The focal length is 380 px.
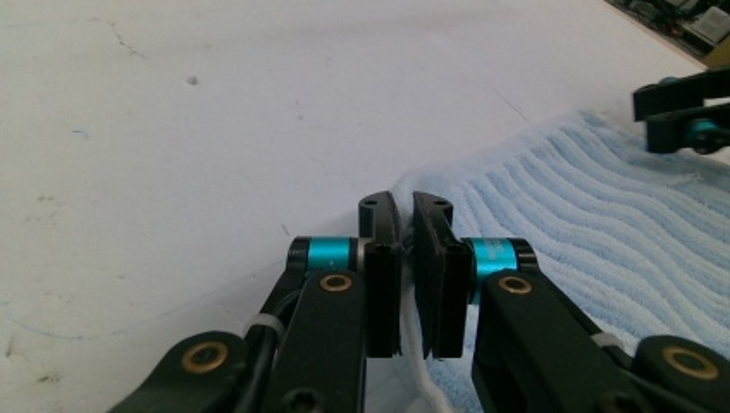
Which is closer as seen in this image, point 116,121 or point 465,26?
point 116,121

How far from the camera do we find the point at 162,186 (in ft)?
0.50

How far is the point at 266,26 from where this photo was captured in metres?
0.24

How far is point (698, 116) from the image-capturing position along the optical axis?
21.9 centimetres

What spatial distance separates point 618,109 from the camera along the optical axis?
307 millimetres

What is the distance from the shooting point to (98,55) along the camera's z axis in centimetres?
18.9

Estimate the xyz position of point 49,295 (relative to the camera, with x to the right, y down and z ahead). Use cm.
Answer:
(-10.1, 2.8, 11.9)

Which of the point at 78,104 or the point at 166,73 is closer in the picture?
the point at 78,104

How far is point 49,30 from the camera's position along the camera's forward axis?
191 millimetres

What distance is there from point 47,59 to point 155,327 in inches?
5.95

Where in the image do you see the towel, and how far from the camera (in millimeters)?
[584,214], 208 millimeters

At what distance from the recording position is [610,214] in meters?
0.21

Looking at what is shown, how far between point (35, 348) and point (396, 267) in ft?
0.36

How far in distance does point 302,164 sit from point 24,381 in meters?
0.12

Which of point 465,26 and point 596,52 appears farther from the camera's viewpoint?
point 596,52

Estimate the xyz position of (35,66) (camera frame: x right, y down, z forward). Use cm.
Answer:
(-15.5, -6.6, 17.4)

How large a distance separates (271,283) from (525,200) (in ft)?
0.47

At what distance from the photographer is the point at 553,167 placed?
230 mm
